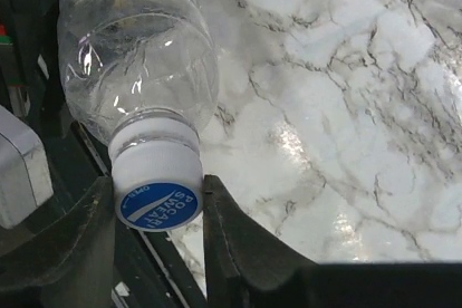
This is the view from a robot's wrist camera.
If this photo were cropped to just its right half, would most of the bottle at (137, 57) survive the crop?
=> No
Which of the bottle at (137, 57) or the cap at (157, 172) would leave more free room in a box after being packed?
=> The cap
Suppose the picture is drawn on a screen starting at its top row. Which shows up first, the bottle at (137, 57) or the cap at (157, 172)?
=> The bottle
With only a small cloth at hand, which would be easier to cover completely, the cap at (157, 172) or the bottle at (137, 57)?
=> The cap
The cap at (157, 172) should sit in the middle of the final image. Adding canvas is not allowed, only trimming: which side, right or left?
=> Right
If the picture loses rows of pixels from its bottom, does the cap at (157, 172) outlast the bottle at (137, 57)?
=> No
